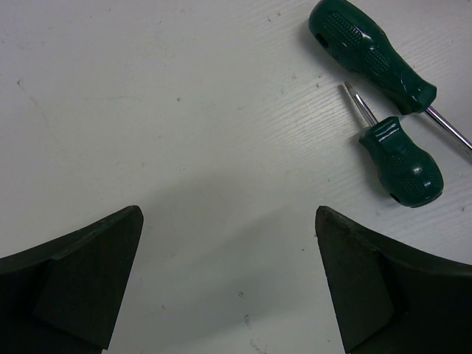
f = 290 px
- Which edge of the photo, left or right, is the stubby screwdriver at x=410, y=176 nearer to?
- right
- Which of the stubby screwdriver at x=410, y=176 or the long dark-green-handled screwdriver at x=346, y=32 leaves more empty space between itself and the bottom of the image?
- the long dark-green-handled screwdriver
